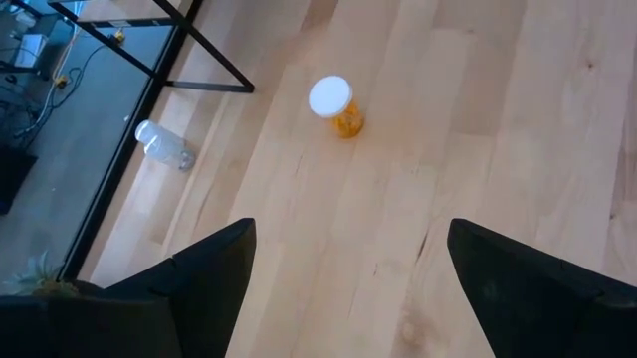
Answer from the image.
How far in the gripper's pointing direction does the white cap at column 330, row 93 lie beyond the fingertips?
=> 24.7 cm.
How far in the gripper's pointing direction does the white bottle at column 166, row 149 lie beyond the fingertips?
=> 33.1 cm.
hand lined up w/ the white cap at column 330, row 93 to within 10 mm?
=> No.
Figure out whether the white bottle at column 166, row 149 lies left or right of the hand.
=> Left.
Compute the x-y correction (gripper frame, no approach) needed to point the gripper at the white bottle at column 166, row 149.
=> 22.3 cm left and 5.2 cm down.
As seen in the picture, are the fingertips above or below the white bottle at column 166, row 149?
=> Below.
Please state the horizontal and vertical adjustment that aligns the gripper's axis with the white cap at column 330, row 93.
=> 0.1 cm left and 2.8 cm up.
